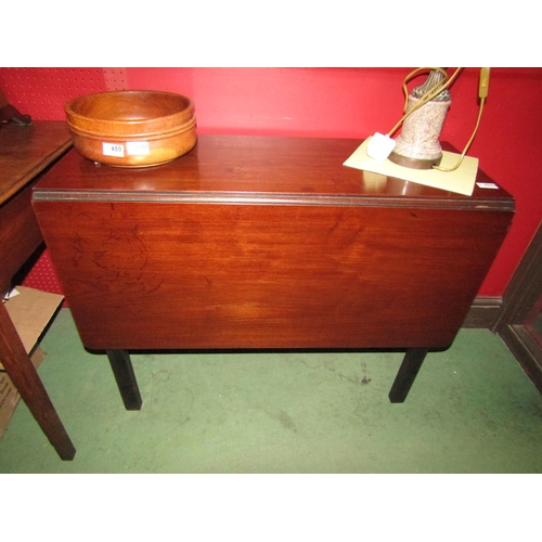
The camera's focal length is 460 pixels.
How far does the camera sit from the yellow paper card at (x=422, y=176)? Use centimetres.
I'd estimate 115.7 centimetres.
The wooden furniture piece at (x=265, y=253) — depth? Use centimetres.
109.9 centimetres, roughly.
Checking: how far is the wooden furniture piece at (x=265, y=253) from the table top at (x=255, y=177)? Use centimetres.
They're about 18.5 centimetres apart.
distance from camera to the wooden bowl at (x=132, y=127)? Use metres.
It's roughly 1.031 metres from the lens.
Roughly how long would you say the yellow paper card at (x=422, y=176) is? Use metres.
It's 0.327 metres long.
